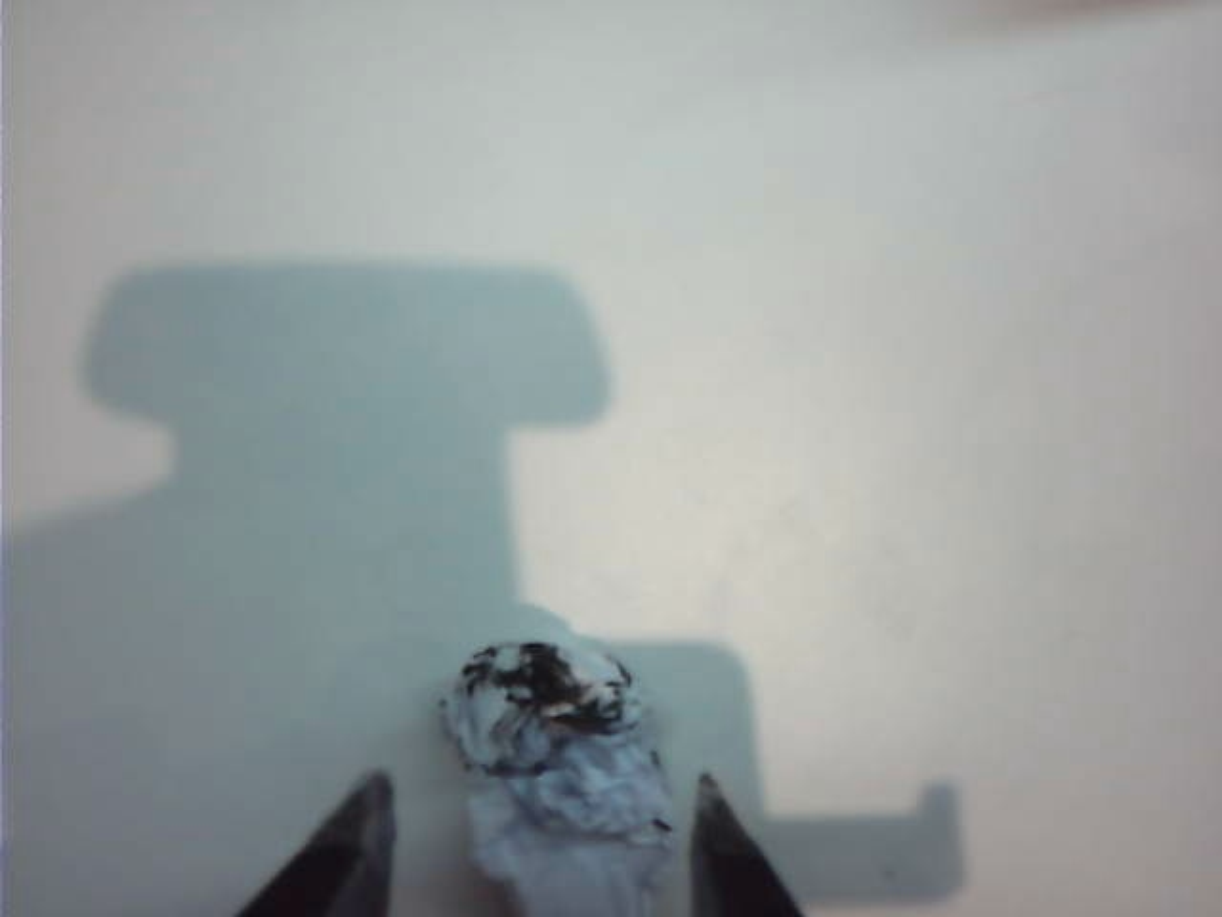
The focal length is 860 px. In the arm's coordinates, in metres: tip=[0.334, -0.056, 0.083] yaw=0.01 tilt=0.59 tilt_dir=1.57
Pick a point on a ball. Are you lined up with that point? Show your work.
Ball: at (556, 736)
Going straight down, the gripper lands at: (562, 737)
Gap right in the image ≈ -0.001 m
Gap up in the image ≈ 0.000 m
Image right, in the arm's axes = (cos(yaw), sin(yaw)) = (cos(0.01), sin(0.01)) = (1.000, 0.010)
Image up, in the arm's axes = (-sin(yaw), cos(yaw)) = (-0.010, 1.000)
Move = gap right × image right + gap up × image up = -0.001 × (1.000, 0.010) + 0.000 × (-0.010, 1.000) = (-0.001, 0.000) m
Goal = tip + move = (0.334, -0.056) + (-0.001, 0.000) = (0.333, -0.056) m
Distance to move = √((-0.001)² + 0.000²) = 0.001 m
Lined up (within 0.02 m)? 0.001 < 0.02, so yes
